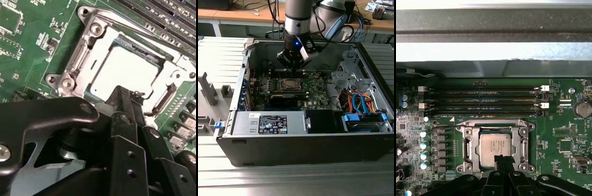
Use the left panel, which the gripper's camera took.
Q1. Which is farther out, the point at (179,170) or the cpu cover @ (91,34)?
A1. the cpu cover @ (91,34)

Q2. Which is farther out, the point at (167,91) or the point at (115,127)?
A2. the point at (167,91)

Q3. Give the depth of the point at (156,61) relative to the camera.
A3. 20 cm

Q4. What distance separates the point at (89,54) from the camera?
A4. 19 cm

